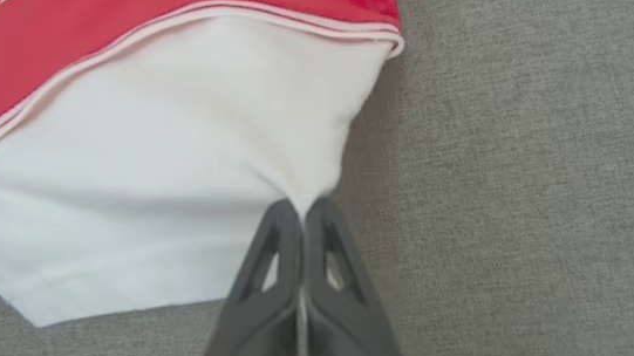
How far into the scene is the spot at [341, 9], counting from the camera in millimeters?
The depth is 192 mm.
Work out how far the spot at [504, 302] is from the camera's viewpoint. Give it in millimeters.
Close to 177 mm.
Which is farther out, the spot at [280, 117] or the spot at [104, 0]?
The spot at [104, 0], it's more distant.
What is the Euclidean distance between the spot at [556, 122] and the spot at [280, 117] in millimeters?
It comes to 93 mm.
Report the depth value at the spot at [556, 122]. Give it in millimeters.
186 mm from the camera.
